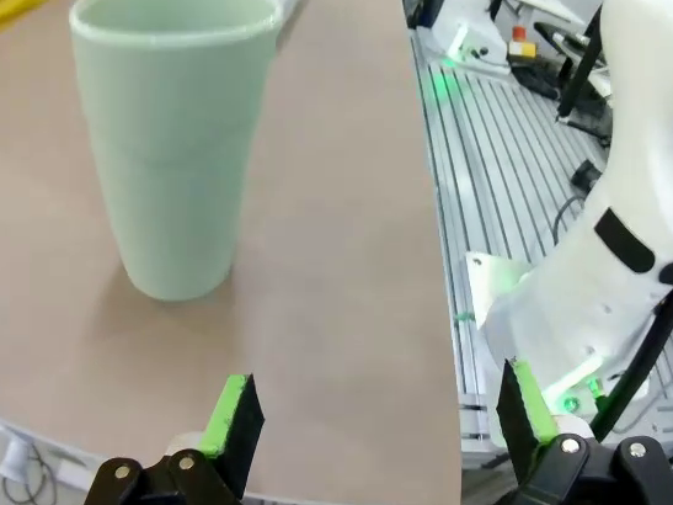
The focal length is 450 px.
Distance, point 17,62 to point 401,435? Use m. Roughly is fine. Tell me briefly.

It's about 0.55 metres.

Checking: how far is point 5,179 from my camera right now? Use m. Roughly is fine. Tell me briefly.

Roughly 0.28 metres from the viewpoint.

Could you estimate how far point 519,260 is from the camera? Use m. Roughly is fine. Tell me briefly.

Point 519,260 sits about 0.54 metres away.

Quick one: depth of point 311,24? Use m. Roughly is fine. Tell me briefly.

That's 0.58 metres.

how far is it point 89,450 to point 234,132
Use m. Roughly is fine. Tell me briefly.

About 0.17 metres.

